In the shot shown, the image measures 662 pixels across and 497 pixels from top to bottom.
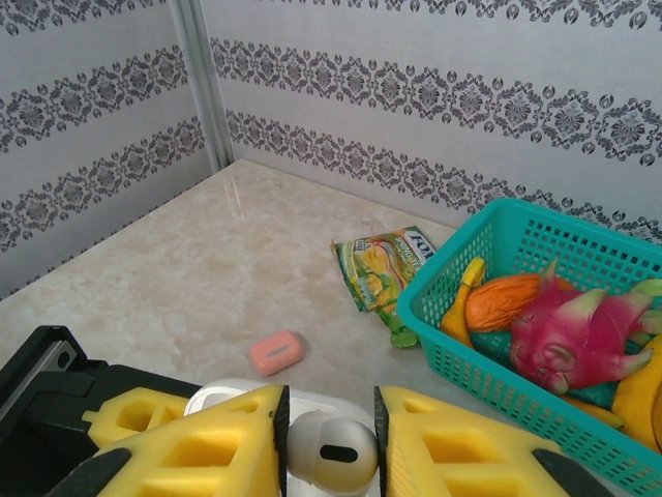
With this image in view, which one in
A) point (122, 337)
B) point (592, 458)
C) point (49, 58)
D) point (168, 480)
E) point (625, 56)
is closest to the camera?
point (168, 480)

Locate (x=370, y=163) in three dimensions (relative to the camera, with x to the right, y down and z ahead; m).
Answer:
(0.067, -0.151, 0.685)

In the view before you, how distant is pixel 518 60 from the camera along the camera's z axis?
0.474 m

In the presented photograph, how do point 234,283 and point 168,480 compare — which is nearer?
point 168,480

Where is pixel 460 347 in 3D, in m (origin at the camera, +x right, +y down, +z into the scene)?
(0.115, 0.084, 0.360)

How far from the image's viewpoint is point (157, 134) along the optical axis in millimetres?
762

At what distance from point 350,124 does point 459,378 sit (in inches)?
17.05

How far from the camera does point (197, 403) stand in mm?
118

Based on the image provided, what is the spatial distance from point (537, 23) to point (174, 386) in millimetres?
510

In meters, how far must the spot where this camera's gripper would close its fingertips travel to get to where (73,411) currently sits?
0.092

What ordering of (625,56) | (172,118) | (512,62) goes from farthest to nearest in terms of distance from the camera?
1. (172,118)
2. (512,62)
3. (625,56)

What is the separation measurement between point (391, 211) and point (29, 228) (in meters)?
0.585

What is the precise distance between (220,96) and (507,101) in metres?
0.552

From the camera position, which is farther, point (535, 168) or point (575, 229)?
point (535, 168)

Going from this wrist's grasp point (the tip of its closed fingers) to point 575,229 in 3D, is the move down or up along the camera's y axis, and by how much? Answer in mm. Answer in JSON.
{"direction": "up", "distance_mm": 64}

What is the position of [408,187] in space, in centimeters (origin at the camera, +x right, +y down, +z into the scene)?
(12.6, -10.7, 66.9)

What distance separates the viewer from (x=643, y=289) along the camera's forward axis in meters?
0.438

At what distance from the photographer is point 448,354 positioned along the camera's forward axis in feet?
1.300

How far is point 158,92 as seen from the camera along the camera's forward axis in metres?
0.734

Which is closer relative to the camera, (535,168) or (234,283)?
(535,168)

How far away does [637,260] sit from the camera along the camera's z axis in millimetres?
454

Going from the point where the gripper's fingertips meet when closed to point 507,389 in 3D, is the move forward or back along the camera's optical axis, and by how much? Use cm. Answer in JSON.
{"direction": "forward", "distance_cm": 27.2}

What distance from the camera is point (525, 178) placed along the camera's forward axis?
547 millimetres

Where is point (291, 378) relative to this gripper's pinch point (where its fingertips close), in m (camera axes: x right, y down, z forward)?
(-0.046, 0.108, 0.371)

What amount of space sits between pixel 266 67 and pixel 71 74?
300 millimetres

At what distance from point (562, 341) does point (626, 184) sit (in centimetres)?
23.7

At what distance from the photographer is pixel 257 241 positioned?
65.9 centimetres
